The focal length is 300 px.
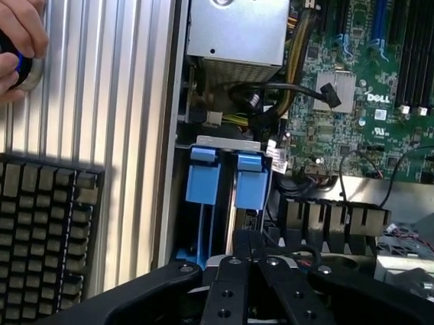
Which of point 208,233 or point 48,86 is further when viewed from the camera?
point 48,86

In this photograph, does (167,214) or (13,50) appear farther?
(13,50)

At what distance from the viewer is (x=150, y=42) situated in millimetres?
355

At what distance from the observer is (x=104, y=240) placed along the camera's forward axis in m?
0.384

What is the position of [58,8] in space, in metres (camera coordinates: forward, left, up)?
(0.351, 0.186, 0.181)

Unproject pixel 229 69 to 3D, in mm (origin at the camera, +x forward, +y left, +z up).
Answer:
(221, -9, 69)

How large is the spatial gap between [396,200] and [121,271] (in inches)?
14.03

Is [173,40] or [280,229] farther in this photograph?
[280,229]

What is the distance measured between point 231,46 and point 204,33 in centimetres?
2.0

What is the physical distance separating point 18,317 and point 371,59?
1.678 feet

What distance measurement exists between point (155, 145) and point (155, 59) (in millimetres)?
102

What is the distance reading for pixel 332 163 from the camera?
35.0 cm

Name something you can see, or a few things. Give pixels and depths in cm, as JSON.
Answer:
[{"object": "keyboard", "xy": [33, 239], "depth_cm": 35.2}, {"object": "round black knob", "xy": [26, 65], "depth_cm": 33.5}, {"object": "silver metal box", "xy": [239, 17], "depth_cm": 19.0}, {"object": "big green board", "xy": [377, 87], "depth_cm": 33.9}, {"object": "disk", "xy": [253, 181], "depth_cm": 21.0}]

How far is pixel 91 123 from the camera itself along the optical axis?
0.368 meters

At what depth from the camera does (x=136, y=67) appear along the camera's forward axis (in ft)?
1.178

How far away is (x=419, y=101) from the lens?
0.336 metres

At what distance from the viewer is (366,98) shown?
0.341 metres

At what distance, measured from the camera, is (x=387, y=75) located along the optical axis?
1.107ft
